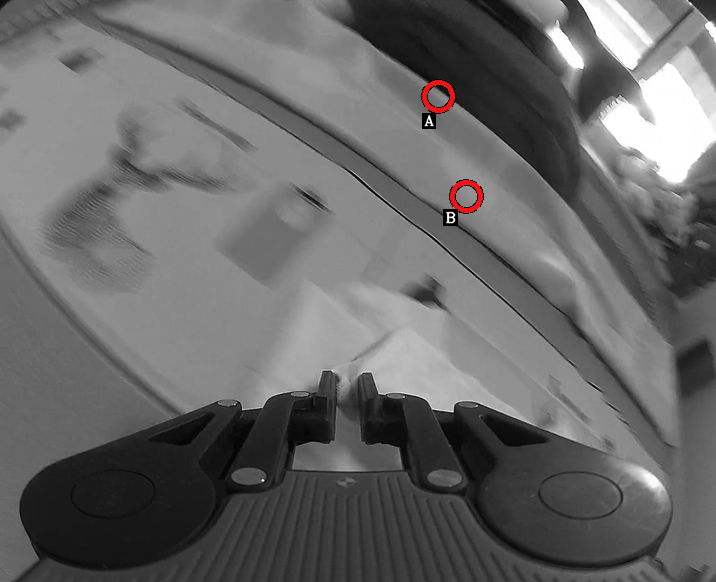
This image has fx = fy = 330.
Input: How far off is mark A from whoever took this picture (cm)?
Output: 49.7
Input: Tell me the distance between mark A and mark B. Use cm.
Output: 20.7
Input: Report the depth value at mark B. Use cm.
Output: 47.3
